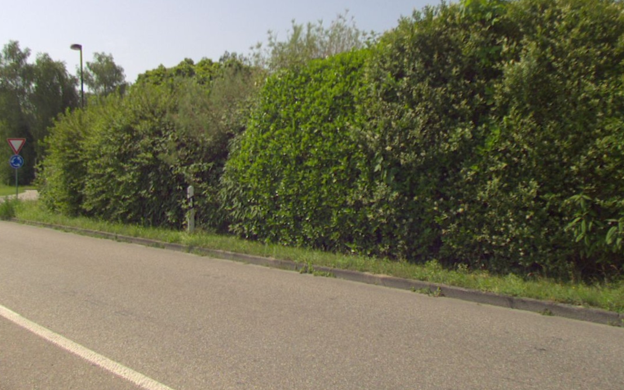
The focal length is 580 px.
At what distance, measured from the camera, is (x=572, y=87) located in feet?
23.8

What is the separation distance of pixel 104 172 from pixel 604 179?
1084 cm

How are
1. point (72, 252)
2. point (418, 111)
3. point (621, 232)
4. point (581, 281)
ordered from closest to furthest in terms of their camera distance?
1. point (621, 232)
2. point (581, 281)
3. point (418, 111)
4. point (72, 252)

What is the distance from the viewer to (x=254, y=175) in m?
10.8

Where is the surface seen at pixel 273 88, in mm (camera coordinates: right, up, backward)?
(-741, 1988, -11136)

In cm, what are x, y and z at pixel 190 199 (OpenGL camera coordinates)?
(-252, -10, -1186)

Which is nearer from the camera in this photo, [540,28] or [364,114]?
[540,28]

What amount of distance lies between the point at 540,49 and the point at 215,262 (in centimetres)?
596

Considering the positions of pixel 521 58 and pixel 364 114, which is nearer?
pixel 521 58

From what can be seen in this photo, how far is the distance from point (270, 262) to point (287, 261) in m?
0.28

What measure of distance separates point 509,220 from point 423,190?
1.18 metres

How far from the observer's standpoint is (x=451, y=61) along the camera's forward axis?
8.42 metres

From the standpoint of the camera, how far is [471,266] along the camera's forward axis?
808cm

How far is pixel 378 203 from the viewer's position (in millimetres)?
8721

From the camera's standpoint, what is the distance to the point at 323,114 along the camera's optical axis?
9.74 meters

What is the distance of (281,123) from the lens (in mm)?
10482

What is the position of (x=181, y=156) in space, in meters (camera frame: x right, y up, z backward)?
(-3.01, 0.84, -13.10)

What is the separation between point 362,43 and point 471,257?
13.1 ft

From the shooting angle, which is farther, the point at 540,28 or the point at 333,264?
the point at 333,264

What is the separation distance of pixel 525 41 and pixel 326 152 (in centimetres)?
335

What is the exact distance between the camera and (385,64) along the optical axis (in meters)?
8.89

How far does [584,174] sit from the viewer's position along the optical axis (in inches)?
278

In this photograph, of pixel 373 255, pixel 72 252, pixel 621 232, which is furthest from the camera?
pixel 72 252
